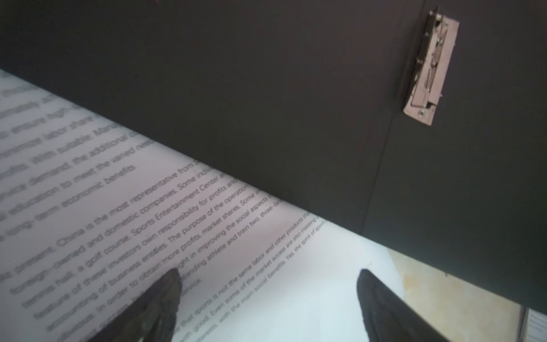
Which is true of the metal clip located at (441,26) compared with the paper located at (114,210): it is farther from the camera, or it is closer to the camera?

farther

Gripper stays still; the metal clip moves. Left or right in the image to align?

left

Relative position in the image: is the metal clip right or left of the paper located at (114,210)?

right

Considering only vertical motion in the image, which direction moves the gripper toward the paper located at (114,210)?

up

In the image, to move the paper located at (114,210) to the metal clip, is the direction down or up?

up

